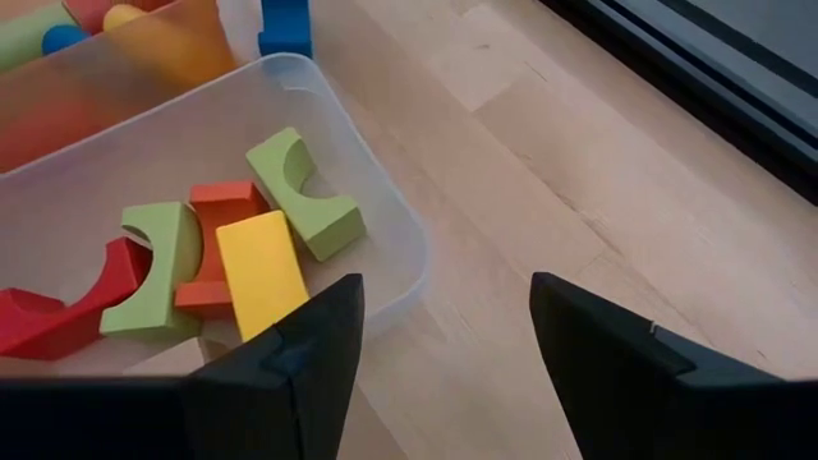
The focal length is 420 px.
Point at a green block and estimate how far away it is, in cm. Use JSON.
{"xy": [325, 217], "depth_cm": 19.7}
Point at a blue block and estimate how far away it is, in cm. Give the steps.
Location: (285, 37)
Edge pixels: (263, 28), (309, 28)
Size in pixels = 309 - 263 = 46 px
Actual size ≈ 2.8 cm
Depth = focal length * actual size / size in pixels = 420 * 2.8 / 46 = 25.6 cm
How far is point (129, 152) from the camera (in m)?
0.24
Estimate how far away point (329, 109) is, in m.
0.26
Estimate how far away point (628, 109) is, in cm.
25.2
